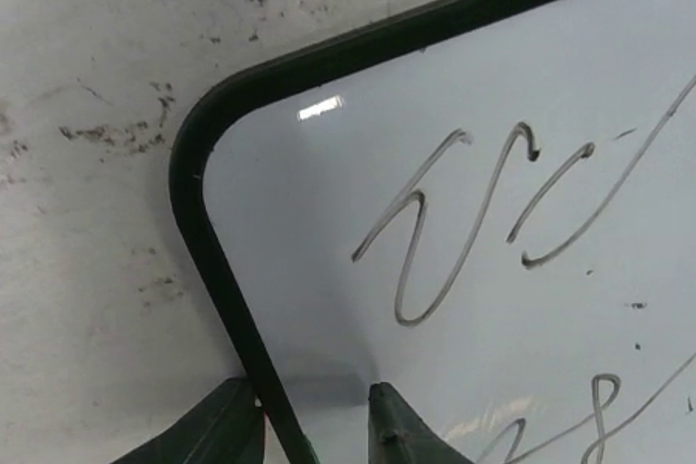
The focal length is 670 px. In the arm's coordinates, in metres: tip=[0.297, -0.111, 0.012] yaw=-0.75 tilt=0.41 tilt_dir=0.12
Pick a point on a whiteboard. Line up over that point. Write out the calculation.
Whiteboard: at (608, 223)
Where the gripper would land: (307, 384)
Gap right in the image ≈ 0.069 m
Gap up in the image ≈ 0.032 m
Image right, in the arm's axes = (cos(yaw), sin(yaw)) = (cos(-0.75), sin(-0.75)) = (0.732, -0.682)
Image up, in the arm's axes = (-sin(yaw), cos(yaw)) = (0.682, 0.732)
Move = gap right * image right + gap up * image up = 0.069 * (0.732, -0.682) + 0.032 * (0.682, 0.732) = (0.072, -0.024) m
Goal = tip + move = (0.297, -0.111) + (0.072, -0.024) = (0.369, -0.135) m
Length of the move = sqrt(0.072^2 + (-0.024)^2) = 0.076 m
Lined up to begin with (within 0.02 m)? 0.076 >= 0.02, so no
